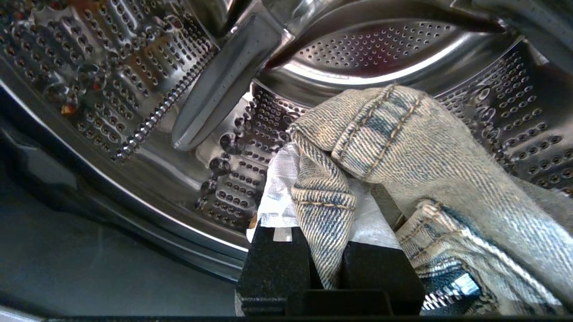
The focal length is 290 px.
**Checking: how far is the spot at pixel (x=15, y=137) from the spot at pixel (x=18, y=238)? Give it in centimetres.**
6.9 cm

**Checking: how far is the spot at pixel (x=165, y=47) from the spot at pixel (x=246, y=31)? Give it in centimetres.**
19.0 cm

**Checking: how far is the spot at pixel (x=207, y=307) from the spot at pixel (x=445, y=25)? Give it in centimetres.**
57.9 cm

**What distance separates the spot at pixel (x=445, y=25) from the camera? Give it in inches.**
20.3 in

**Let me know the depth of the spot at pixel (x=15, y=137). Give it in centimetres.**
19.7 cm

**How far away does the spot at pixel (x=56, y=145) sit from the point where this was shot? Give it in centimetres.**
21.6 cm

